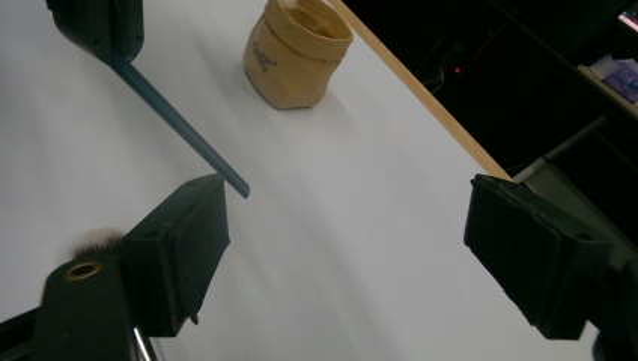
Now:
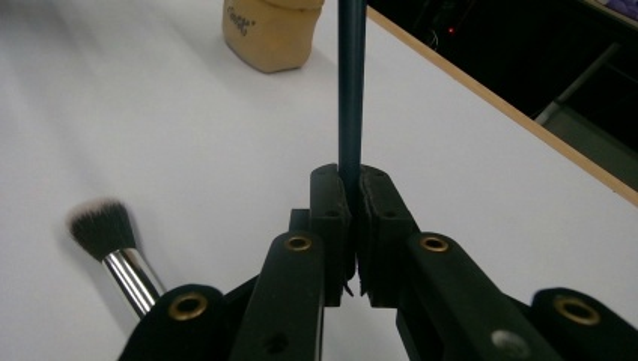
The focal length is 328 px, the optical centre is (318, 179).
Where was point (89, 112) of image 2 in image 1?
[104, 129]
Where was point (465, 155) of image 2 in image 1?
[451, 218]
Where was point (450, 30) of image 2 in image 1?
[456, 70]
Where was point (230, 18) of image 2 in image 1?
[254, 53]
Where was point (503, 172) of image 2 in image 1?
hidden
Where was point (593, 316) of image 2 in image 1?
on the gripper
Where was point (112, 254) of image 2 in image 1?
hidden
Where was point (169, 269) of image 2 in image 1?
hidden
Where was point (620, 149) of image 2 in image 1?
[595, 214]
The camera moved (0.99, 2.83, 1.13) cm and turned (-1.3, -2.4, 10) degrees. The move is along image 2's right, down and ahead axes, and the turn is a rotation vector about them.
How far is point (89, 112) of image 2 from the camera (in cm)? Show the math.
In image 1: (104, 129)
Lens distortion: small
Corrected for the turn = (104, 129) rotated by (1.3, 2.4, -10) degrees = (117, 159)
Disparity in y = 159 − 112 = 47 px
Pixels from centre = 159 − 179 = -20 px
Depth = (focal length × move down − pixels from centre × move ahead) / disparity = (328 × 2.83 − (-20) × 1.13) / 47 = (928.24 − (-22.6)) / 47 = 950.84 / 47 = 20.2 cm
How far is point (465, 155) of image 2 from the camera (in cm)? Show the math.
In image 1: (451, 218)
Lens distortion: small
Corrected for the turn = (451, 218) rotated by (1.3, 2.4, -10) degrees = (471, 186)
Disparity in y = 186 − 155 = 31 px
Pixels from centre = 186 − 179 = 7 px
Depth = (focal length × move down − pixels from centre × move ahead) / disparity = (328 × 2.83 − 7 × 1.13) / 31 = (928.24 − 7.91) / 31 = 920.33 / 31 = 29.7 cm
